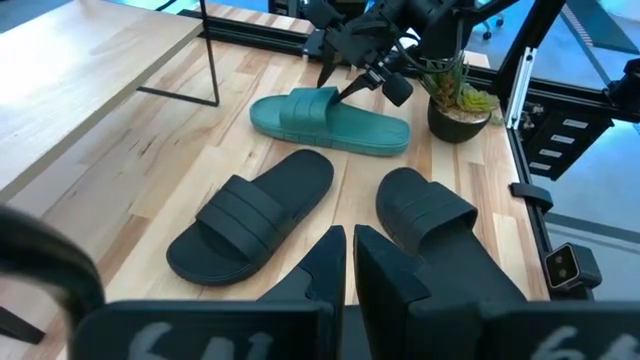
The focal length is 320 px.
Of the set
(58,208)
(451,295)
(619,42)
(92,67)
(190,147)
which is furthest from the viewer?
(619,42)

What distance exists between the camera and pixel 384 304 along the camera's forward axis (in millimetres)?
73

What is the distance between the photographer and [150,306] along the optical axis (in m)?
0.035

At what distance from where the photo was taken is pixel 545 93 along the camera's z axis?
0.692 m

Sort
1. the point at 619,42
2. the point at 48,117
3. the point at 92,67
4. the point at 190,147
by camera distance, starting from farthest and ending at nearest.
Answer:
the point at 619,42, the point at 190,147, the point at 92,67, the point at 48,117

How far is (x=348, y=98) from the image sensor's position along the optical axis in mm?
637

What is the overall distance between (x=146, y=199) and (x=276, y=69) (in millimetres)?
389

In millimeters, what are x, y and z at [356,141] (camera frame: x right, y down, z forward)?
(54, -66, 513)

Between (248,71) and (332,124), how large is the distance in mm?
256

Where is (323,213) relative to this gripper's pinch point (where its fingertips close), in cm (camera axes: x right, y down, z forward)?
(-0.8, 2.2, 33.2)

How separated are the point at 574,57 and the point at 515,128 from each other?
324.5cm

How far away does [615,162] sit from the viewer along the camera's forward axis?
6.722 ft

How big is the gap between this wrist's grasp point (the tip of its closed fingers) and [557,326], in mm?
76

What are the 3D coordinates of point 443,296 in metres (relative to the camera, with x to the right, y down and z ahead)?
(0.023, 0.021, 0.061)

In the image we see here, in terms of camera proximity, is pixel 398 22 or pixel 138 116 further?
pixel 138 116

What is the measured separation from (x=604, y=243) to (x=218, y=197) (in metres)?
1.989

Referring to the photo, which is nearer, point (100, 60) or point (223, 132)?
point (100, 60)

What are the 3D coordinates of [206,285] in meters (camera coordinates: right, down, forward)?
(-0.123, 0.109, 0.344)

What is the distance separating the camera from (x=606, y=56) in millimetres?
3070

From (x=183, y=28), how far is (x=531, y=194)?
0.570m

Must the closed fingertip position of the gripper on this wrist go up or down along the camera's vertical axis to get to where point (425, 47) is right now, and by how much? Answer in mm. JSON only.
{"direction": "up", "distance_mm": 185}

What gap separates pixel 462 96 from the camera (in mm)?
535

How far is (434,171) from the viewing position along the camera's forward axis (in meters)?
0.522

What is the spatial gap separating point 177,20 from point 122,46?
0.327 feet

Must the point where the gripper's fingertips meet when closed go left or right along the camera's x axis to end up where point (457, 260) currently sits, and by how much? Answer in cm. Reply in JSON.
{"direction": "right", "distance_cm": 15.0}

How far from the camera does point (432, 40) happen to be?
0.387 metres

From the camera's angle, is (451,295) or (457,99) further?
(457,99)
